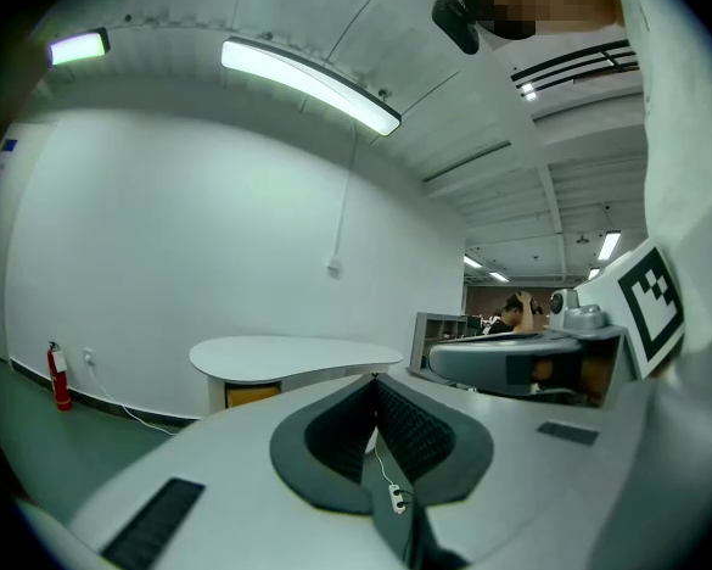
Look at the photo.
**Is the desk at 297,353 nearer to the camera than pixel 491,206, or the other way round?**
The desk at 297,353

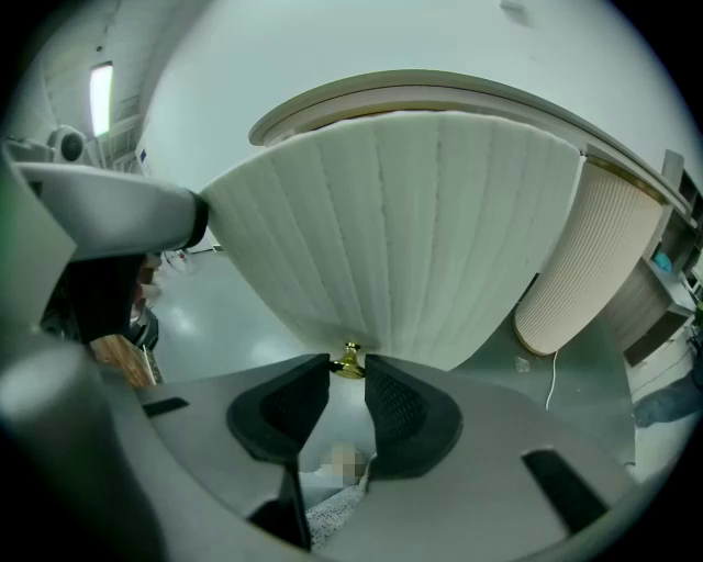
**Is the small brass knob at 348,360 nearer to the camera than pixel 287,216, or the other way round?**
Pixel 287,216

